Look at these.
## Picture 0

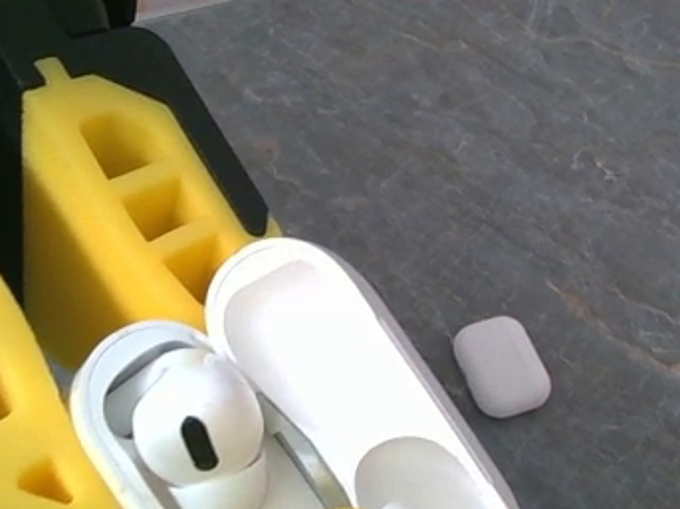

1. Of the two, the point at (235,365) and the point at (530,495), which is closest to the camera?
The point at (235,365)
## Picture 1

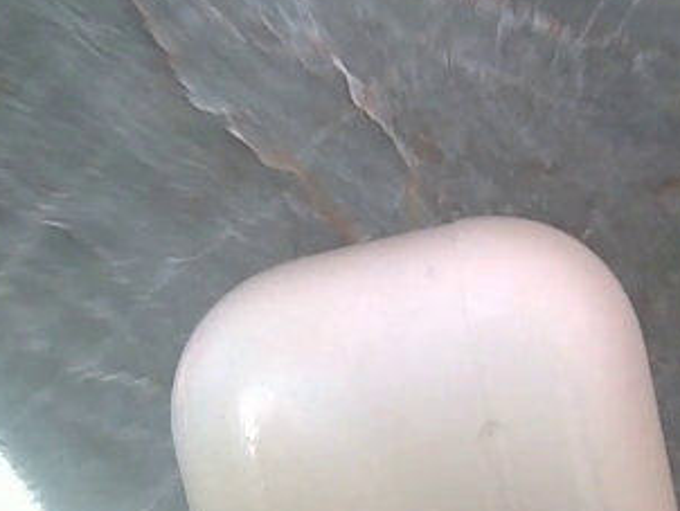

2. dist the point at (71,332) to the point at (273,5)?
6.8 cm
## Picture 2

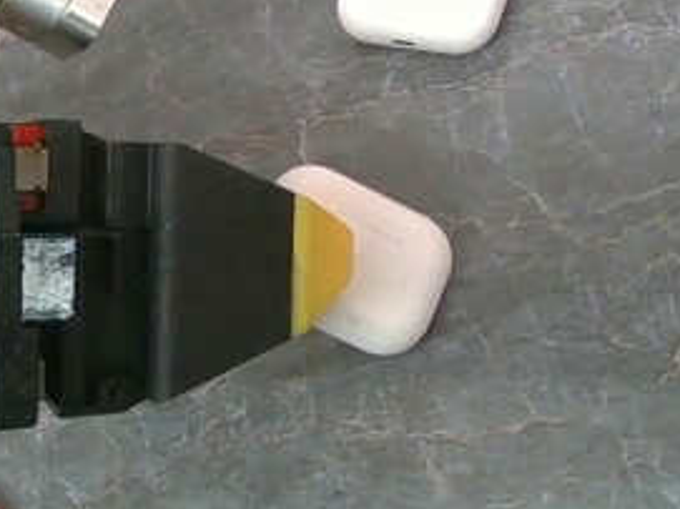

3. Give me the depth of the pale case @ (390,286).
29.1 cm
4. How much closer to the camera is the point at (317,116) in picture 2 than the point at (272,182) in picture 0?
19.3 cm
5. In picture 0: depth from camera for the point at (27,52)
11.9 cm
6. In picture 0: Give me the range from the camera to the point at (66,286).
12.7 cm
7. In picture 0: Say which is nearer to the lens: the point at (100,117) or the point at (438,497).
The point at (438,497)
